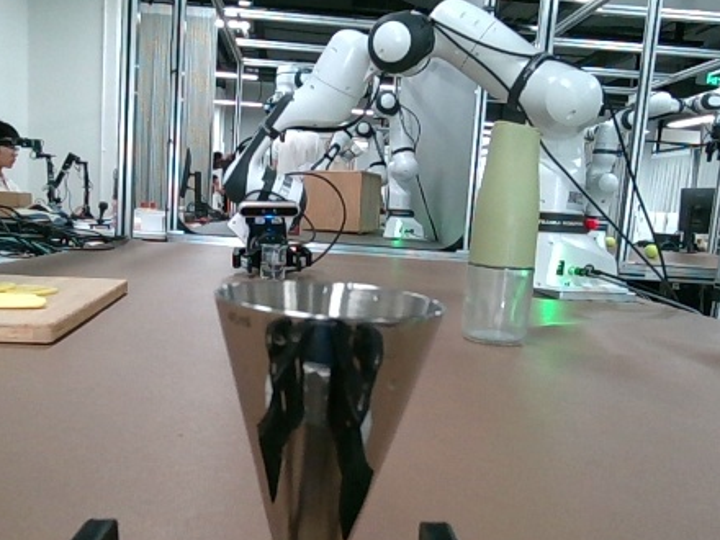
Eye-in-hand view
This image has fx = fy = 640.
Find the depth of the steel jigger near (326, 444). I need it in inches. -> Approx. 4.3 inches.
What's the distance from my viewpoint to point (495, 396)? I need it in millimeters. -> Approx. 483 millimeters.
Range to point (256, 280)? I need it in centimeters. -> Approx. 13.7 centimeters.
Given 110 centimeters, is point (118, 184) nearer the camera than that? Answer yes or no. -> No.
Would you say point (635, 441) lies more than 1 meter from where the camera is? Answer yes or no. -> No.
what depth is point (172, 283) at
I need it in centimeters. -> Approx. 99.4 centimeters.
